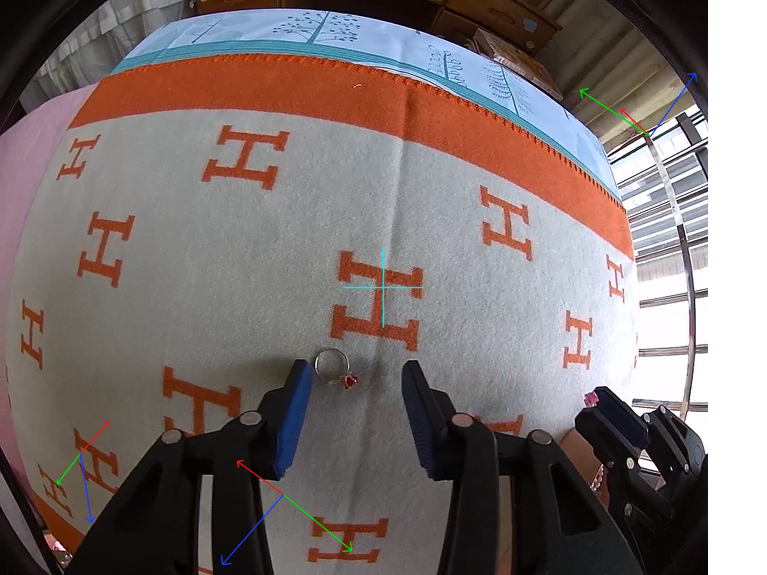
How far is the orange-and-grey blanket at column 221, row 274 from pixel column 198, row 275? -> 13mm
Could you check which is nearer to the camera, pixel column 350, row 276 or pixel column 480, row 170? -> Pixel column 350, row 276
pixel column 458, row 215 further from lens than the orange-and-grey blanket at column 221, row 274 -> Yes
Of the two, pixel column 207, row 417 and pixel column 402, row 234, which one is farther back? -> Pixel column 402, row 234
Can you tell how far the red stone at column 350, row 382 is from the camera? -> 127mm
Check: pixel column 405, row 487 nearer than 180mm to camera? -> Yes
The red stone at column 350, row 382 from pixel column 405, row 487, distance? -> 75mm
